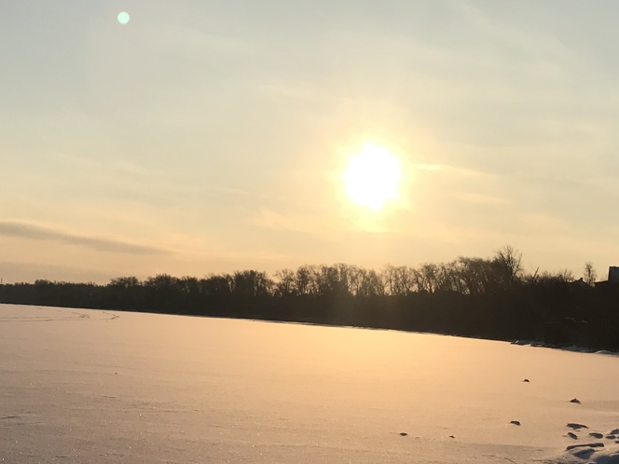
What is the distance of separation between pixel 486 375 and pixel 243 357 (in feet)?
24.8

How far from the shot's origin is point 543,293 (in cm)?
7192

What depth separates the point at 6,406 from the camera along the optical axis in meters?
13.8

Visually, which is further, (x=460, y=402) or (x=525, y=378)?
(x=525, y=378)

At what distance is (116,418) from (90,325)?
34.7 meters

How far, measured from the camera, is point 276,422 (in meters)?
14.6

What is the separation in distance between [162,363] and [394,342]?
27.6 metres

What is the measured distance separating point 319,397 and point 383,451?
618 cm

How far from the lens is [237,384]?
2019 cm

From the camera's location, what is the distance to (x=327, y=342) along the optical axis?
45253 millimetres

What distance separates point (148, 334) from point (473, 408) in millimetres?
25117

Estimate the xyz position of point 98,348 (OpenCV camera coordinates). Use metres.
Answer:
(-6.84, 3.71, 28.45)

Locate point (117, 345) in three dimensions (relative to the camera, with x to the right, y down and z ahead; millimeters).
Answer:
(-6812, 3931, 31227)

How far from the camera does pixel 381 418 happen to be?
16150 millimetres

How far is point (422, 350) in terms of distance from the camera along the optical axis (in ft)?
139

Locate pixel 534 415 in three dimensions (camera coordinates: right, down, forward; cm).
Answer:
(431, 348, 1834)

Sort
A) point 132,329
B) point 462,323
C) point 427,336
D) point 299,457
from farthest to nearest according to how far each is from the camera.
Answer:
1. point 462,323
2. point 427,336
3. point 132,329
4. point 299,457

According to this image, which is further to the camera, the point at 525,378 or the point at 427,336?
the point at 427,336

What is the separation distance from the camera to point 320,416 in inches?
620

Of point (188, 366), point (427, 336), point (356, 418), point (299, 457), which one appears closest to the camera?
point (299, 457)

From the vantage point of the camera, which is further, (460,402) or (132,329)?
(132,329)

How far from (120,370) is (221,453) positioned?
34.6 ft

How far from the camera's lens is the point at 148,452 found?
36.3 feet
